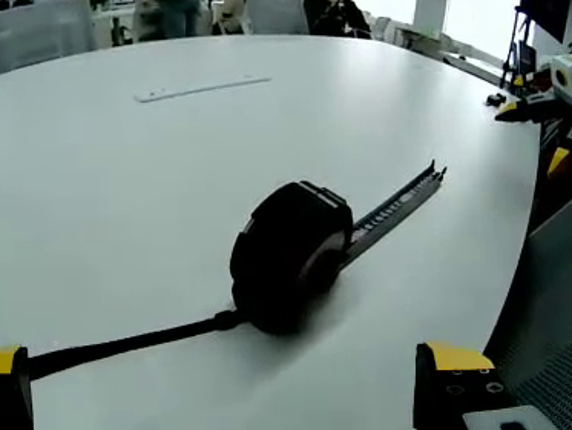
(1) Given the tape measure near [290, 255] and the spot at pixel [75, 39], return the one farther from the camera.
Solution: The spot at pixel [75, 39]
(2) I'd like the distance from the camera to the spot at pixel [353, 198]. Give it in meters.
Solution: 0.351 m
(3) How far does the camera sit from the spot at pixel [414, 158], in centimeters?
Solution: 45.9 cm
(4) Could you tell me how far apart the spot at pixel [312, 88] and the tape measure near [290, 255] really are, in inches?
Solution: 22.6 in
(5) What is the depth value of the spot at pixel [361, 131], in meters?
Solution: 0.510 m
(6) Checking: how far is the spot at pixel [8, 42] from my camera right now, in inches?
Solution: 30.6 in
